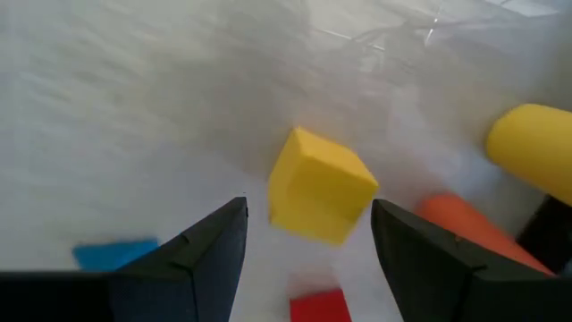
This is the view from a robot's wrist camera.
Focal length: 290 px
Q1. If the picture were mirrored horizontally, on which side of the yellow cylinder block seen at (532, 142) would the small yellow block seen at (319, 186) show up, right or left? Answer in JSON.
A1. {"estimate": "right"}

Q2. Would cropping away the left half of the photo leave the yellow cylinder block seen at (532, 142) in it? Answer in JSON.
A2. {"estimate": "yes"}

